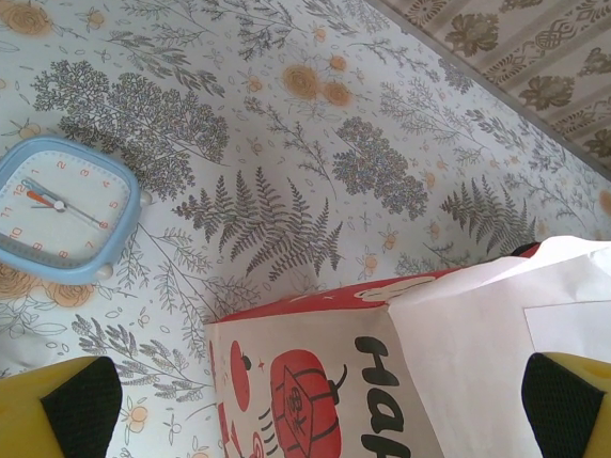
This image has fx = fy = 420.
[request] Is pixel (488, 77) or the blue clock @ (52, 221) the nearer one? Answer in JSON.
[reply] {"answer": "blue clock @ (52, 221)"}
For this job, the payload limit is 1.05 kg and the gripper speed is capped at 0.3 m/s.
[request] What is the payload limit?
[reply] 1.05 kg
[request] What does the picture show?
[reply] A light blue analog clock and an open paper bag with red lantern designs lie on a cloth printed with plants, seen between two yellow and black gripper fingers.
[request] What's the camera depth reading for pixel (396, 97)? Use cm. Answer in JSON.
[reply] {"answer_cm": 47.9}
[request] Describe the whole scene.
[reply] A pale cloth printed with grey ferns, leafy sprigs and orange flowers covers the surface. A small light blue clock sits at the left, and a paper bag with red lanterns and black lettering lies open at the lower right. Brown patterned fabric shows in the top right corner, and yellow and black gripper fingers show at the bottom corners.
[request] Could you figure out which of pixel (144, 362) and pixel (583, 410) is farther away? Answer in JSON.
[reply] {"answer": "pixel (144, 362)"}
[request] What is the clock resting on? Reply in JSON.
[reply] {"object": "clock", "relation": "on", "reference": "plant-patterned cloth"}
